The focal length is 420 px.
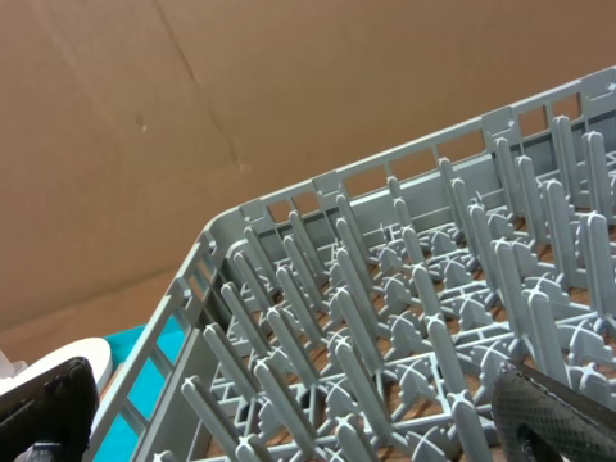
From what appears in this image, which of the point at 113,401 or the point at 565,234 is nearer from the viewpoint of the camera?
the point at 113,401

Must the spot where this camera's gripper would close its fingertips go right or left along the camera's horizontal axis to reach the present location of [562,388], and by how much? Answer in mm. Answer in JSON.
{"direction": "right", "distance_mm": 51}

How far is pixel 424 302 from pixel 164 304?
21.9 centimetres

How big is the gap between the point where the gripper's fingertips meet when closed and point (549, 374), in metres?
0.21

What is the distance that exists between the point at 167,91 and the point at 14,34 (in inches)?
8.26

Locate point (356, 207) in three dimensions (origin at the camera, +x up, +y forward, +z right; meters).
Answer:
(0.027, 0.483, 0.055)

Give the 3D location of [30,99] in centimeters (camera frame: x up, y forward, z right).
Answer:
(18.8, 57.6, -39.7)

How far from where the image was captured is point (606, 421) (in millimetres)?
67

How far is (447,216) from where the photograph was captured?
0.47 metres

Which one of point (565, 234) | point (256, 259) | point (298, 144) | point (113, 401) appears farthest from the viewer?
point (298, 144)

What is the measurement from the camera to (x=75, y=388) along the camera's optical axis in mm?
85

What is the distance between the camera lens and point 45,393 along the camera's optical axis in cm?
7.5

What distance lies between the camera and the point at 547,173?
450 millimetres

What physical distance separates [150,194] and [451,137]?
44.6 centimetres

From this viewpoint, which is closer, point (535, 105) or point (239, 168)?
point (535, 105)

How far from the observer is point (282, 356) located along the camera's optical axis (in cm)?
35.1

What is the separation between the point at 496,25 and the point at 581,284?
344mm

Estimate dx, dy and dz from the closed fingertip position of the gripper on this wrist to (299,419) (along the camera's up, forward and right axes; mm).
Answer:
(-89, 179, -2)

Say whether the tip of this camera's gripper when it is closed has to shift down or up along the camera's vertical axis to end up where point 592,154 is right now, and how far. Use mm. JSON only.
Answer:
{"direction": "up", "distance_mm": 97}

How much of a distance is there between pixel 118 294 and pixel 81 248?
0.10 m

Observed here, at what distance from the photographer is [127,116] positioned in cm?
58.3

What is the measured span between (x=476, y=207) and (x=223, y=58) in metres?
0.39

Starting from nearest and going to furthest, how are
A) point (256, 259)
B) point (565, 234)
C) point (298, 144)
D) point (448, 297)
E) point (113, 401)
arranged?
point (113, 401) → point (565, 234) → point (448, 297) → point (256, 259) → point (298, 144)

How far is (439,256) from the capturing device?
0.41 meters

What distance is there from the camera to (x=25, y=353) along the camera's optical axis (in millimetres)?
644

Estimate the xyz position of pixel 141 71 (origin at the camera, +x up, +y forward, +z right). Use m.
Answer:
(0.216, 0.553, -0.225)

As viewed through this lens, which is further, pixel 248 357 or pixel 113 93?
pixel 113 93
